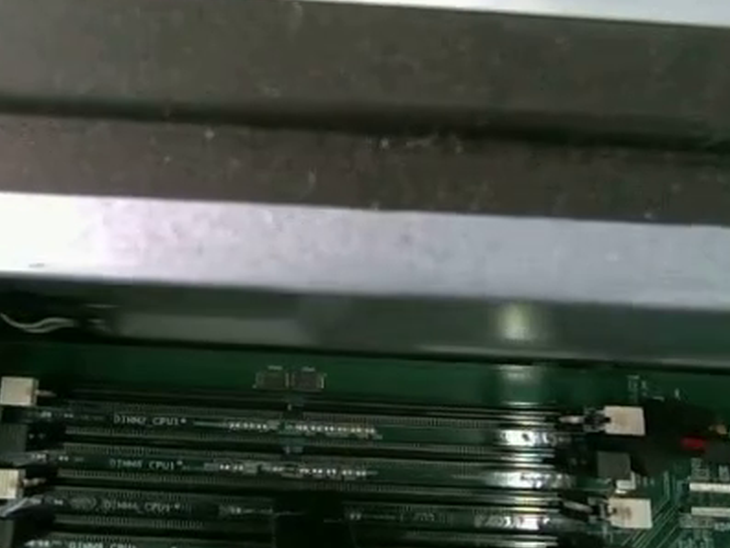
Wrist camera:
Need depth of the point at 539,376 from the camera.
[1] 19.6 centimetres
[2] 10.3 centimetres
1
does the camera sit more than 50 centimetres from the point at 300,449
[1] No
[2] Yes
1
depth from camera for the point at 545,98
[1] 3.0 centimetres
[2] 1.2 centimetres
[3] 4.6 centimetres
[4] 1.9 centimetres
3
